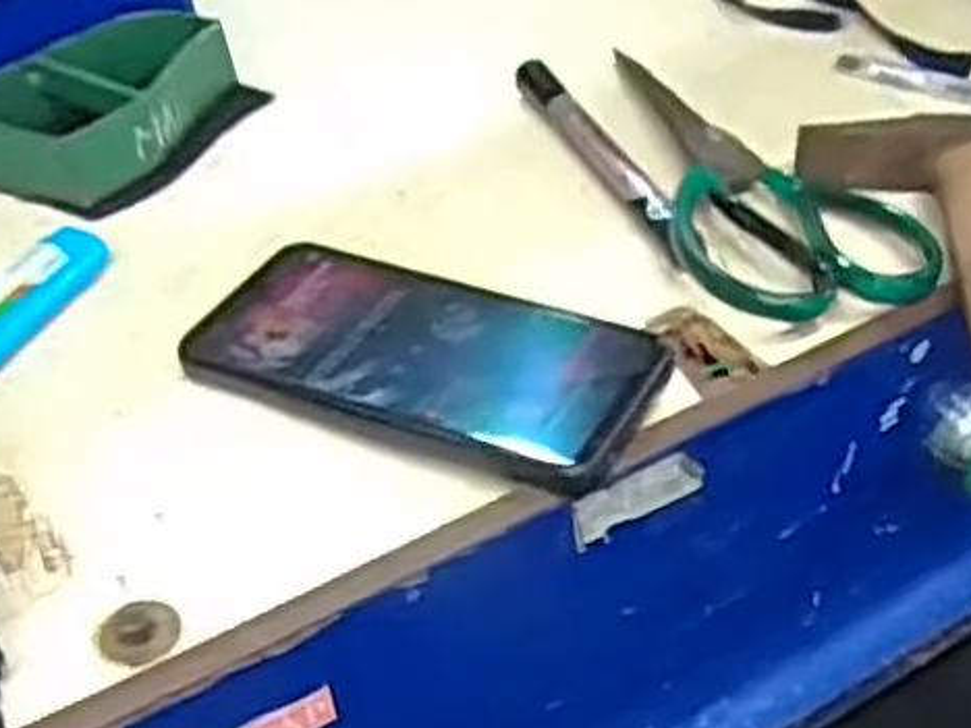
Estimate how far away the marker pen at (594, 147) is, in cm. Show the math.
Edge pixels: (517, 67), (668, 229)
Physical span across the view: about 9.2 cm
Apparent span = sqrt((668 - 517)^2 + (229 - 67)^2) = 221 px
Focal length: about 1310 px
Distance = focal length * physical span / apparent span = 1310 * 9.2 / 221 = 54.5 cm
